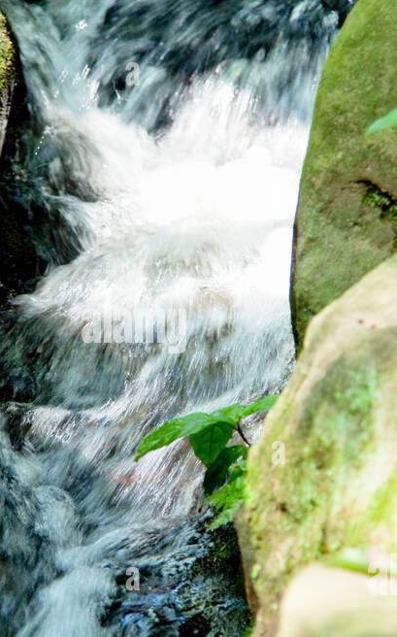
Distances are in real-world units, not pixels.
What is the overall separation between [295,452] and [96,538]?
193 cm

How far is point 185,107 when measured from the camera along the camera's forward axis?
794 cm

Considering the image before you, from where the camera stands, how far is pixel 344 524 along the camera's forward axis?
271 cm

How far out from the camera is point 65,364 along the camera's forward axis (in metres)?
5.84

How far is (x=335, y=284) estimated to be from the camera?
3.92 m

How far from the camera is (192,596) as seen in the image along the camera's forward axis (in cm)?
403

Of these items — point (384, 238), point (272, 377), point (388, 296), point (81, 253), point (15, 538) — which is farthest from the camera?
point (81, 253)

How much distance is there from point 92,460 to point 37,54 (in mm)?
4128

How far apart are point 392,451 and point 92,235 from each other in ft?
15.3

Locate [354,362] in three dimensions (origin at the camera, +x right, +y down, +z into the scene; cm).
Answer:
(37, 11, 278)

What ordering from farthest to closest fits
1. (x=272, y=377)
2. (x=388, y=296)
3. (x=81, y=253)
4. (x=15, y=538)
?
(x=81, y=253) > (x=272, y=377) > (x=15, y=538) > (x=388, y=296)

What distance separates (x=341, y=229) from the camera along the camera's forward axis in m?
3.99

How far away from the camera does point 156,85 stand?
8.14m

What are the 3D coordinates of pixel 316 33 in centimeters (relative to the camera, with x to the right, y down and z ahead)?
(80, -192, 793)

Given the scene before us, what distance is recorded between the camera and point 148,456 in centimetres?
496

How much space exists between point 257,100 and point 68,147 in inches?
51.3

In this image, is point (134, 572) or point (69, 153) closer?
point (134, 572)

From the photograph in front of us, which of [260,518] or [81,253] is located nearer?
[260,518]

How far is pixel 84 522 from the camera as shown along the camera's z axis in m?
4.72

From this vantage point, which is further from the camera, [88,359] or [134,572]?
[88,359]

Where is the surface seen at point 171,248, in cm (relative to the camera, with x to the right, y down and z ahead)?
(-16, -41, 678)

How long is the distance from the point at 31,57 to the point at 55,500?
4.27 m

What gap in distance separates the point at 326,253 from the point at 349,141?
1.30 feet
